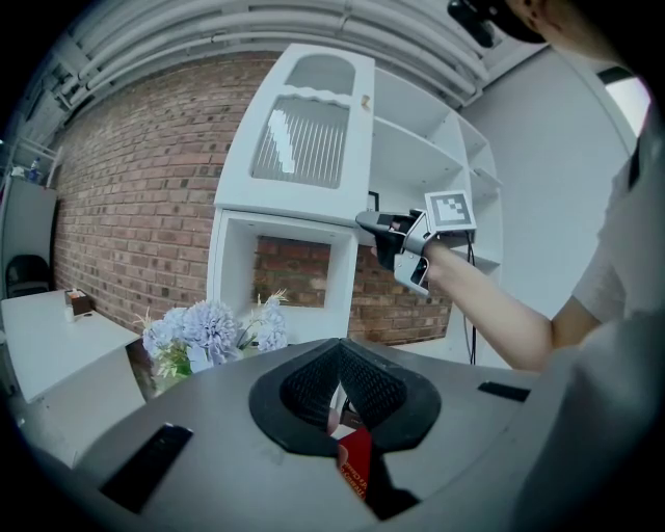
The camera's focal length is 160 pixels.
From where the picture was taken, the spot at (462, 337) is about 24.6 in away.
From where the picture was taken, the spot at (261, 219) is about 11.1 in away.
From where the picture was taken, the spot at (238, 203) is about 9.8 in away.
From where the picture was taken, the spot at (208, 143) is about 18.7 in away.
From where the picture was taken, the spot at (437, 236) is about 8.2 in away.
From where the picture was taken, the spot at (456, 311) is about 27.1 in away.
